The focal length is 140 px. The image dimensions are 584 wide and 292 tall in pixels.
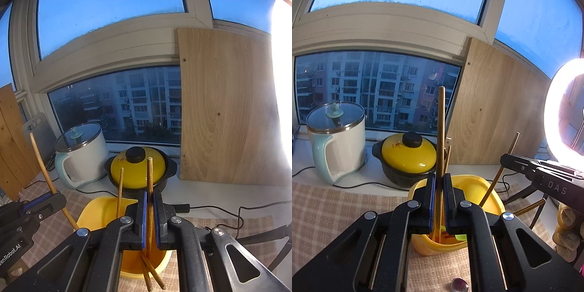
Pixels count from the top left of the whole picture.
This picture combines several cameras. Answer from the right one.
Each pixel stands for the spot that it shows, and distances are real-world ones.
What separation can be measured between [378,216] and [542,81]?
25.71 inches

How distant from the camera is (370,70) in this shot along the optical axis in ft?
1.161

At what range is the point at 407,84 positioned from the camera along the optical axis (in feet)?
1.364

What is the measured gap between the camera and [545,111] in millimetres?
210

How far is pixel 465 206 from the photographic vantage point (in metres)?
0.075

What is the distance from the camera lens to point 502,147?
51.4 cm

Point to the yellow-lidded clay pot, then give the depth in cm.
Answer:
[408,155], 31.6 cm

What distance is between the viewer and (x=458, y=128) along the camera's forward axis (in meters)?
0.419

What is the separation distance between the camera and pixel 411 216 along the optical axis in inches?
2.78

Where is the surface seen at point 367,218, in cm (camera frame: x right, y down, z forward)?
(-3.9, 4.1, 6.3)

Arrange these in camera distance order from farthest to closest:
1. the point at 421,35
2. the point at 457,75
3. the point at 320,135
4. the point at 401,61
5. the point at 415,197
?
the point at 457,75 > the point at 401,61 > the point at 421,35 > the point at 320,135 > the point at 415,197

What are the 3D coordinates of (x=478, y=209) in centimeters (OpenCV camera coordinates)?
(2.3, 3.7, 7.2)

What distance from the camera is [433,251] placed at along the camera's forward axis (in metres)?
0.175

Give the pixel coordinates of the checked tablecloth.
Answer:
(314,213)

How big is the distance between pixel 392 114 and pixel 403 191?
27.2 centimetres

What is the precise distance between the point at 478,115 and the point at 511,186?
29.5cm

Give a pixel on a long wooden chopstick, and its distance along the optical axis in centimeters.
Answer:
[441, 126], 10.5 centimeters

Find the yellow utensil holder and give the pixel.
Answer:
[474,191]

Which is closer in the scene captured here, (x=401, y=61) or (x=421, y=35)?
(x=421, y=35)

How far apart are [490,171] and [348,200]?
1.593ft

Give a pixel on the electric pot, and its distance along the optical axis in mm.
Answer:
[336,139], 238 mm
